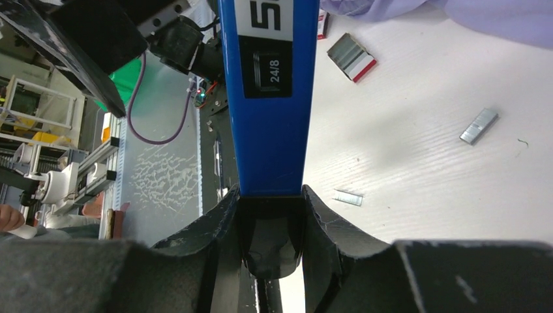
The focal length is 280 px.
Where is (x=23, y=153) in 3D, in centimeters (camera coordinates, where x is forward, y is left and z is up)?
(305.1, 274.4, 4.3)

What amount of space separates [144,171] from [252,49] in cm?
70.8

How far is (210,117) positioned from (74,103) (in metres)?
4.49

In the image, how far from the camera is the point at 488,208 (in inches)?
10.35

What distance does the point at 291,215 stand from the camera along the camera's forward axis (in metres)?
0.12

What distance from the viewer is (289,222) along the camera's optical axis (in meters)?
0.12

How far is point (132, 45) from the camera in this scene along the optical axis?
0.21 m

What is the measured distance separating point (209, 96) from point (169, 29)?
150 millimetres

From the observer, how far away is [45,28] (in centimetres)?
15.4

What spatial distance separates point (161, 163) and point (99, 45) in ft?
1.62

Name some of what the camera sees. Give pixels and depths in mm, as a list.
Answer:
- small red-and-white box [353, 58]: 383 mm

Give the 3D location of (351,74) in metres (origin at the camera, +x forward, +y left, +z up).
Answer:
(0.379, -0.102, 0.112)

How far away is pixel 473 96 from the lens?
11.47 inches

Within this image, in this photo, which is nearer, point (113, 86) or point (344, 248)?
point (344, 248)

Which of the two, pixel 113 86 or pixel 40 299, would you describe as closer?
pixel 40 299

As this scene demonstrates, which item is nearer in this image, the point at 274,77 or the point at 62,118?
the point at 274,77

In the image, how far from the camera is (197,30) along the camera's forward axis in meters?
0.50

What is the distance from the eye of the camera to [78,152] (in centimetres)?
331.5
